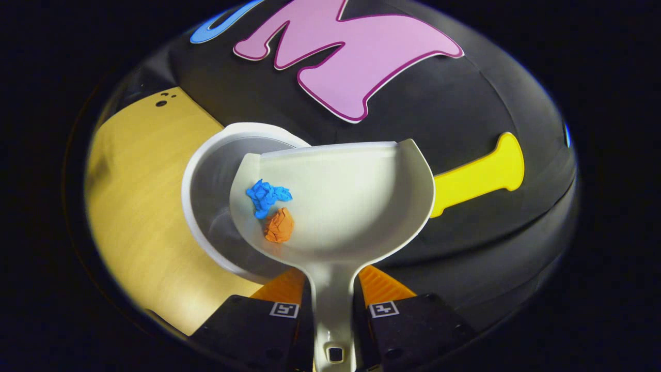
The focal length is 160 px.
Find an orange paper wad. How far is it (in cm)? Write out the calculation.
Position in the image: (279, 225)
Endpoints: (266, 223), (293, 227)
Apparent size = √((293 − 266)² + (227 − 223)²) = 27 px
True size ≈ 2.6 cm
Depth = focal length × true size ÷ apparent size = 160 × 2.6 ÷ 27 = 15.4 cm
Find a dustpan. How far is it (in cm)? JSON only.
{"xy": [351, 201], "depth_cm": 15.7}
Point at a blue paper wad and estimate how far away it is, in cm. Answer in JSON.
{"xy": [267, 196], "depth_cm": 15.4}
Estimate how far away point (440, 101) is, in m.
0.189
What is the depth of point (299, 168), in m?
0.168
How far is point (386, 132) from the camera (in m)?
0.276
